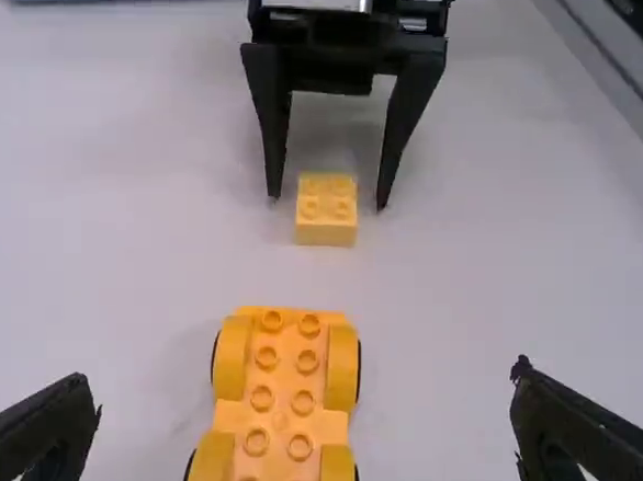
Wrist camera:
**Question:** What's the distance from the claw tips to the yellow brick seen at (325, 208) (cm)? Answer in JSON.
**Answer:** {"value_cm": 14.2}

